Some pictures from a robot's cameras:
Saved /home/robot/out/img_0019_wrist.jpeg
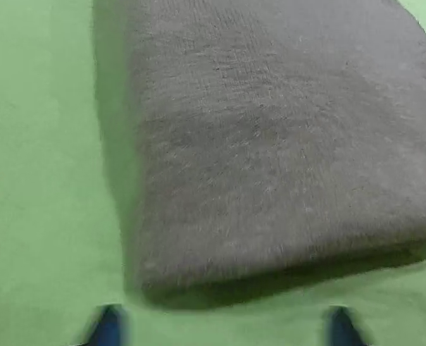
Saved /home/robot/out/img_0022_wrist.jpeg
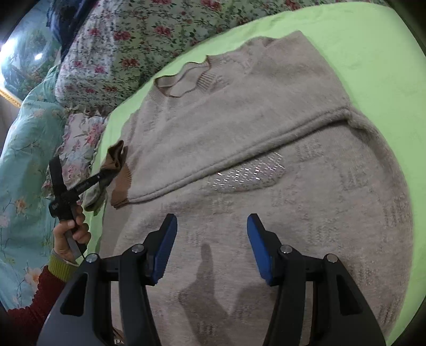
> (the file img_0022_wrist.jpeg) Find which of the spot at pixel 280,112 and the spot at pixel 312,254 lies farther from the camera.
Probably the spot at pixel 280,112.
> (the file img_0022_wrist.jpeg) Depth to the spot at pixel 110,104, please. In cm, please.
Its depth is about 51.2 centimetres.
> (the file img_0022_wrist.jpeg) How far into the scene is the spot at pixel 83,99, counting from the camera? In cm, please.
Its depth is about 46.5 centimetres.
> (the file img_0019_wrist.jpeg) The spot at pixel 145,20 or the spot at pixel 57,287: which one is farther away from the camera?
The spot at pixel 145,20 is further away.
